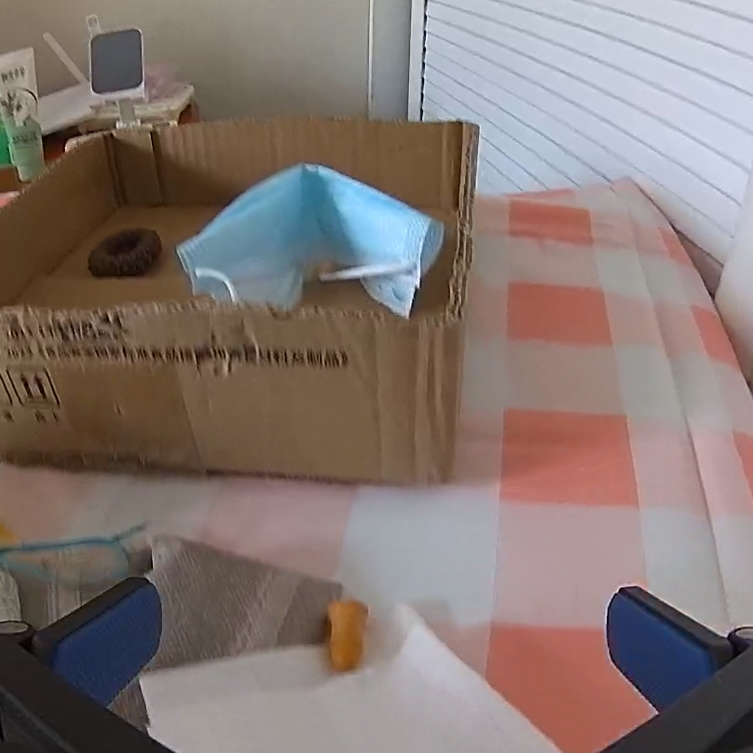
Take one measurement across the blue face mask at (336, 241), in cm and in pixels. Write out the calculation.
Real size ≈ 10.5 cm
Edges: (207, 226), (437, 253)
Apparent size = √((437 - 207)² + (253 - 226)²) = 232 px
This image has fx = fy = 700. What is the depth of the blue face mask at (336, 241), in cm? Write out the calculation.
Distance from the camera = focal length × real size / apparent size = 700 × 10.5 / 232 = 31.7 cm
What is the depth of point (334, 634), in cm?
21.4
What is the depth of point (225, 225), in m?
0.300
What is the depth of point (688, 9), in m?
0.397
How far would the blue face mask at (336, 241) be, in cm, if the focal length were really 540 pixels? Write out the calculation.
Distance from the camera = focal length × real size / apparent size = 540 × 10.5 / 232 = 24.4 cm
